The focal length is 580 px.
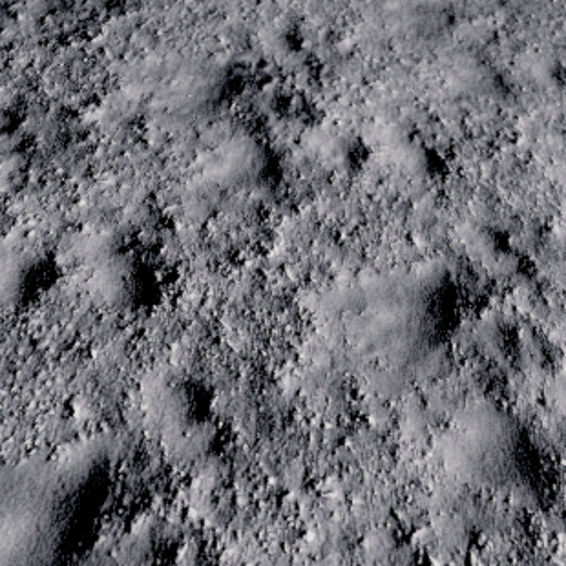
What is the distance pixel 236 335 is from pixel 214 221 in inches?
57.6

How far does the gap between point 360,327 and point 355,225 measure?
1.39 metres

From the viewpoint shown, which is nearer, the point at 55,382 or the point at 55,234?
the point at 55,382

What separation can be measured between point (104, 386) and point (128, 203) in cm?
222

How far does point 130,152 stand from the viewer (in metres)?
6.86

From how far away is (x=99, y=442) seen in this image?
472cm

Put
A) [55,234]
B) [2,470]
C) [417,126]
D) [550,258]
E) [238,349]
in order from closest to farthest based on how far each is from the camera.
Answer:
[2,470] → [238,349] → [55,234] → [550,258] → [417,126]

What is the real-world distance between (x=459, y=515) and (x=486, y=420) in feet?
3.33

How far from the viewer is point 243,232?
6429mm

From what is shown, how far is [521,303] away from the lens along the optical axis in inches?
257

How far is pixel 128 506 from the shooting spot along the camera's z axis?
445cm

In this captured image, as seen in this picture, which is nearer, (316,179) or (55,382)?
(55,382)

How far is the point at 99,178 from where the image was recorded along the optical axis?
654 centimetres

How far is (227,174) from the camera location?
6.93 metres

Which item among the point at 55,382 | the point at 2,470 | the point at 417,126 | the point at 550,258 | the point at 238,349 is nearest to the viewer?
the point at 2,470

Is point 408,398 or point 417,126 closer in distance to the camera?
point 408,398

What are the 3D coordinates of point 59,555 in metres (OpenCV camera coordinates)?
(-1.69, 2.07, 4.14)

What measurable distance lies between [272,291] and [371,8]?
589 centimetres

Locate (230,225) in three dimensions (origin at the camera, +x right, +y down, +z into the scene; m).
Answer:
(-0.59, -0.60, 6.46)

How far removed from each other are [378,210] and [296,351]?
226 cm

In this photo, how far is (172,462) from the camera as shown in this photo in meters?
4.74

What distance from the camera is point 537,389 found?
5870 mm

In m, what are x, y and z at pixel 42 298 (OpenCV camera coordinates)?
(-2.30, 0.17, 5.47)
